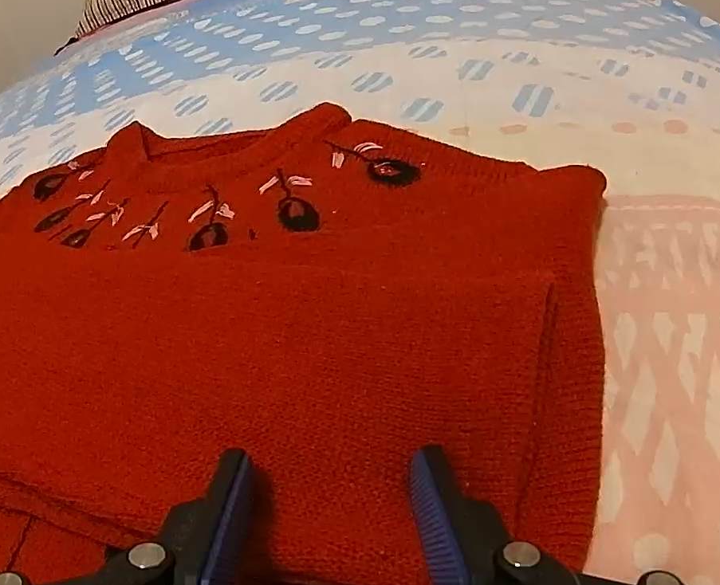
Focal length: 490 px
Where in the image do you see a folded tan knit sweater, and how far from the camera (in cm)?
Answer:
Not in frame.
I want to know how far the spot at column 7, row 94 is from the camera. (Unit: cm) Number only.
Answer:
87.5
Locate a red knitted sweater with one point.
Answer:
column 245, row 345
